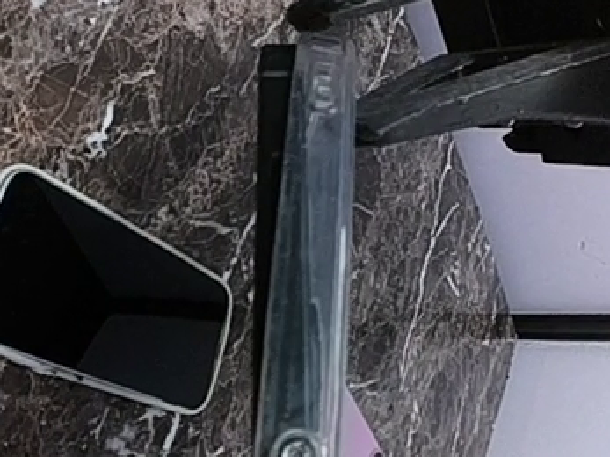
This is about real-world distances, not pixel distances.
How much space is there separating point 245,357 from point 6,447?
6.26 inches

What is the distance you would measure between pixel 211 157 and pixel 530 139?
0.654 ft

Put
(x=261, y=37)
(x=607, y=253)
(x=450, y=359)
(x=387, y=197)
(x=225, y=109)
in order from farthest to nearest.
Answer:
(x=607, y=253), (x=450, y=359), (x=387, y=197), (x=261, y=37), (x=225, y=109)

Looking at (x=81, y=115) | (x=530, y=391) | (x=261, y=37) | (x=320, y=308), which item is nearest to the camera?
(x=320, y=308)

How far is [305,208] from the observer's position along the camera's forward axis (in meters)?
0.084

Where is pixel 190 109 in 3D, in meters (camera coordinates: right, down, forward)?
(-0.062, -0.066, 0.324)

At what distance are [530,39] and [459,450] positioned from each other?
575mm

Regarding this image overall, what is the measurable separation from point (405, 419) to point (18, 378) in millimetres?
375

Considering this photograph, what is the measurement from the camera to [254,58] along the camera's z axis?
0.373 m

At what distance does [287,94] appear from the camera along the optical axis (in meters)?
0.099

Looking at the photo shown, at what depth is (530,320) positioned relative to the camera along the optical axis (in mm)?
869

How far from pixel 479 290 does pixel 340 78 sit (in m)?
0.638

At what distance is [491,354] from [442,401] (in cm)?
16.9

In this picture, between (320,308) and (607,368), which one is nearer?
(320,308)

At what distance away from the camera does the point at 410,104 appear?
0.363 feet

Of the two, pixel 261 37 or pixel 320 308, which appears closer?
pixel 320 308

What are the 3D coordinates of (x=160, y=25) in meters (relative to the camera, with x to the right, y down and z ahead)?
(-0.077, -0.111, 0.309)

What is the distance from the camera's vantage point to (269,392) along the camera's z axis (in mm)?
70

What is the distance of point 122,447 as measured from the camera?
268 millimetres

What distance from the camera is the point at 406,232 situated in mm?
541

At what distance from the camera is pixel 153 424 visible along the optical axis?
28.5 centimetres

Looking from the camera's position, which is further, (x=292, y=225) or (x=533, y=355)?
(x=533, y=355)

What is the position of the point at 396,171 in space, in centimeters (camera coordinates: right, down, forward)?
(8.1, -5.1, 53.0)
